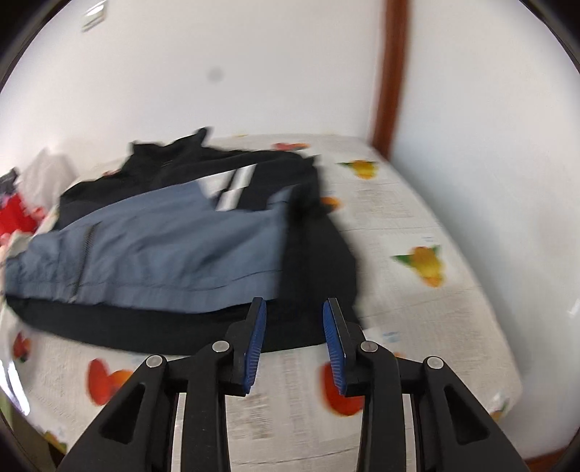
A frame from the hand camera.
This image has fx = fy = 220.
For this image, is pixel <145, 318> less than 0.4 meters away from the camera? yes
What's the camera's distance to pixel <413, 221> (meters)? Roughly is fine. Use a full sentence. In this image, the depth of pixel <413, 221> is roughly 0.31 meters.
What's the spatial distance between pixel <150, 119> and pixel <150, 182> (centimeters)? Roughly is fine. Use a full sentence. Pixel <150, 119> and pixel <150, 182> sit about 23 centimeters from each other.
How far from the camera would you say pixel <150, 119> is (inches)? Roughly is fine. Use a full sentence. The range from the camera to pixel <150, 119> is 17 inches.
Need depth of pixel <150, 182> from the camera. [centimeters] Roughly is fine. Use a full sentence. Pixel <150, 182> lies at roughly 36 centimeters from the camera.
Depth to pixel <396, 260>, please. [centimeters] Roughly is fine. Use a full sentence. Pixel <396, 260> lies at roughly 25 centimeters from the camera.
